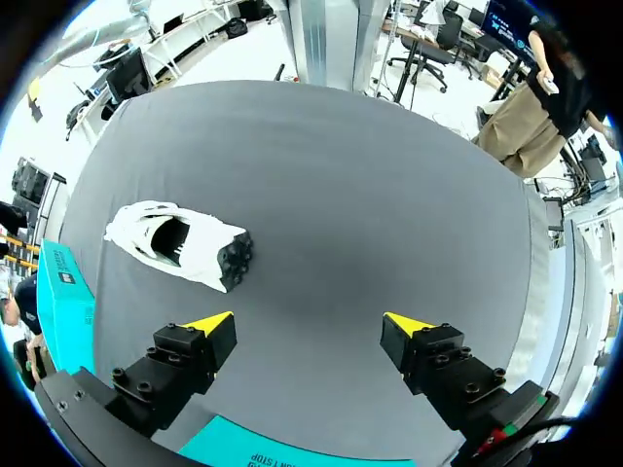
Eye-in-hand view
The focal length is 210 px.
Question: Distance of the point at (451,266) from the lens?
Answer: 254 millimetres

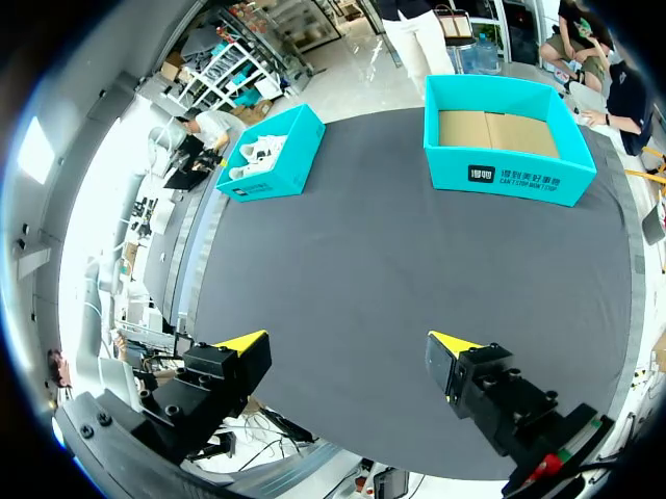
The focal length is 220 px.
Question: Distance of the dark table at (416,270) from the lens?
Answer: 437 millimetres

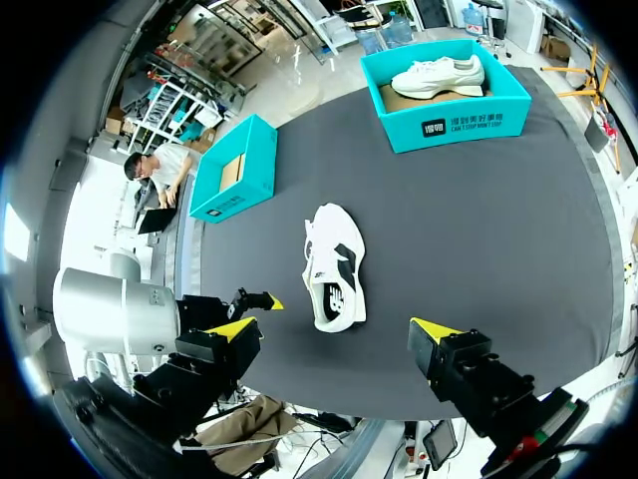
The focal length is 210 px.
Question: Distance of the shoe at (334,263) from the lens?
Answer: 415 millimetres

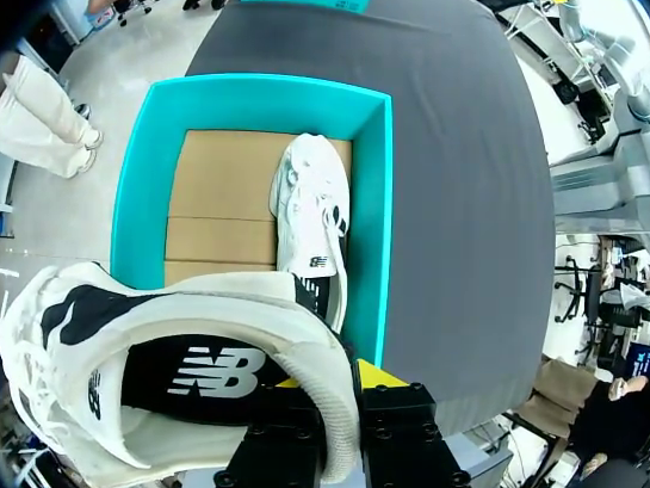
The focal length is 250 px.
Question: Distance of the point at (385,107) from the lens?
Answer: 264 millimetres

